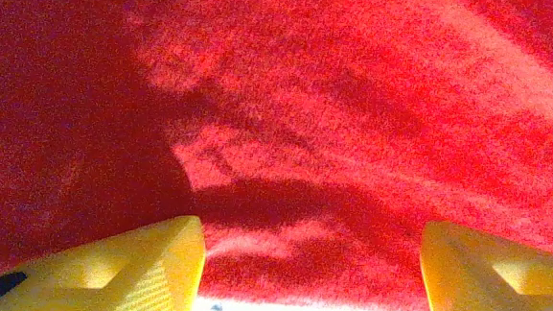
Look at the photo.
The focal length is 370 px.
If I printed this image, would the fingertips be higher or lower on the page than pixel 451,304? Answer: Higher.
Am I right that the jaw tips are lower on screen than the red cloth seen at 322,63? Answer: Yes.
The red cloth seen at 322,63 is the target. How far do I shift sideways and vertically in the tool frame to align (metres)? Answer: 0.003 m right, then 0.035 m up.
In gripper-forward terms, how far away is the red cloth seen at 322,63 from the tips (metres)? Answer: Approximately 0.031 m.
